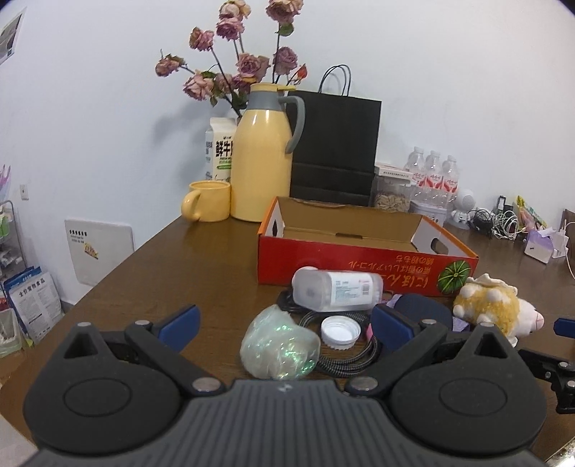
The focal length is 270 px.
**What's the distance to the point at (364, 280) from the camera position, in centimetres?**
27.5 cm

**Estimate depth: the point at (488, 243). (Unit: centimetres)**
64.1 cm

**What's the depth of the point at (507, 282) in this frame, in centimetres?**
40.8 cm

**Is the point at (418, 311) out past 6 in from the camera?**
yes

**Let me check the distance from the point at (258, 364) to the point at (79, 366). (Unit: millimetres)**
142 mm

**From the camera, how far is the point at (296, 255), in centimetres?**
33.5 cm

